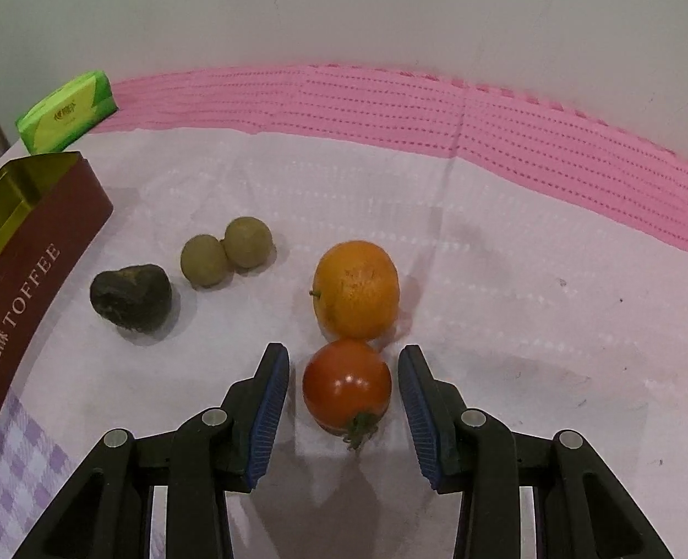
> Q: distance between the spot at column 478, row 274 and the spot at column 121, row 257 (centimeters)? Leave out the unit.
19.8
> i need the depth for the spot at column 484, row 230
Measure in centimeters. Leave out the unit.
16.5
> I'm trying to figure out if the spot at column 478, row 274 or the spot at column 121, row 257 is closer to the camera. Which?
spot at column 478, row 274
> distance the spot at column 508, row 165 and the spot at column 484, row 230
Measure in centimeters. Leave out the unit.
7.6
